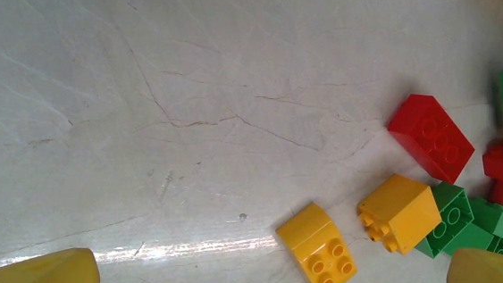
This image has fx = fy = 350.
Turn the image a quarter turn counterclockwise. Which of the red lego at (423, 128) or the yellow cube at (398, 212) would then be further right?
the yellow cube

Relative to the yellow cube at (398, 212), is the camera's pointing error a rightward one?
no

